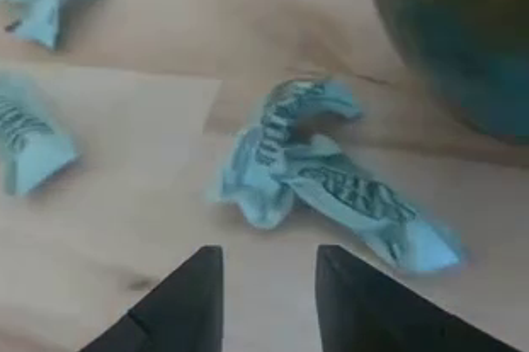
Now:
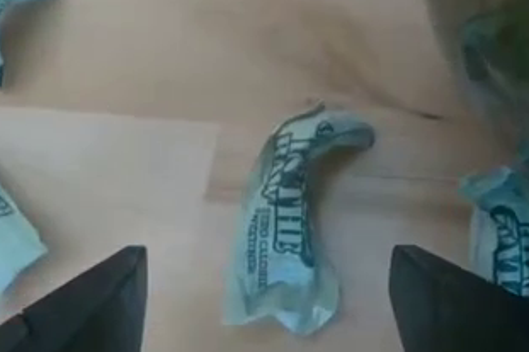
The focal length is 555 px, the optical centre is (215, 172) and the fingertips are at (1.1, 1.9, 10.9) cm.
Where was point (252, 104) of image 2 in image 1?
[250, 69]
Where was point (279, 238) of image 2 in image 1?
[261, 151]
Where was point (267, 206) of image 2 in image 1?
[260, 126]
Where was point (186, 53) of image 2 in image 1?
[203, 33]
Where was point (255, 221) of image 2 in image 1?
[247, 136]
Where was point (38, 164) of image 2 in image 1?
[76, 102]
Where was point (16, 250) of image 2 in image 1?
[51, 157]
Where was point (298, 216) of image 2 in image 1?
[280, 140]
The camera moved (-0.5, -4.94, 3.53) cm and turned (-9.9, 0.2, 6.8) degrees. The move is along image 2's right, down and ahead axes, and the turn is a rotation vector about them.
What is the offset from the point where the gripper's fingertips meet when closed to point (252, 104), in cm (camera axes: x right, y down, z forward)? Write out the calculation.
Match in image 1: (250, 69)
Lens distortion: small
Without the rotation = (250, 69) rotated by (9.9, -0.2, -6.8) degrees = (231, -38)
Disparity in y = -38 − 104 = -142 px
Pixels from centre = -38 − 172 = -210 px
Depth = (focal length × move down − pixels from centre × move ahead) / disparity = (555 × (-4.94) − (-210) × 3.53) / (-142) = (-2741.7 − (-741.3)) / (-142) = -2000.4 / (-142) = 14.1 cm
Right of the camera = (x − centre x) × depth / focal length = (252 − 215) × 14.1 / 555 = 0.9 cm
Down from the camera = (y − centre y) × depth / focal length = (104 − 172) × 14.1 / 555 = -1.7 cm
Offset = (right, down, depth) − fingertips = (0.9, -1.7, 14.1) − (1.1, 1.9, 10.9) = (-0.2, -3.6, 3.2) cm
Between the fingers? no
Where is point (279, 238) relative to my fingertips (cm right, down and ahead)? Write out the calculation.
Match in image 1: (261, 151)
Lens distortion: small
Without the rotation = (261, 151) rotated by (9.9, -0.2, -6.8) degrees = (251, 48)
Disparity in y = 48 − 238 = -190 px
Pixels from centre = 48 − 172 = -124 px
Depth = (focal length × move down − pixels from centre × move ahead) / disparity = (555 × (-4.94) − (-124) × 3.53) / (-190) = (-2741.7 − (-437.72)) / (-190) = -2303.98 / (-190) = 12.1 cm
Right of the camera = (x − centre x) × depth / focal length = (279 − 215) × 12.1 / 555 = 1.4 cm
Down from the camera = (y − centre y) × depth / focal length = (238 − 172) × 12.1 / 555 = 1.4 cm
Offset = (right, down, depth) − fingertips = (1.4, 1.4, 12.1) − (1.1, 1.9, 10.9) = (0.3, -0.5, 1.2) cm
Between the fingers? maybe
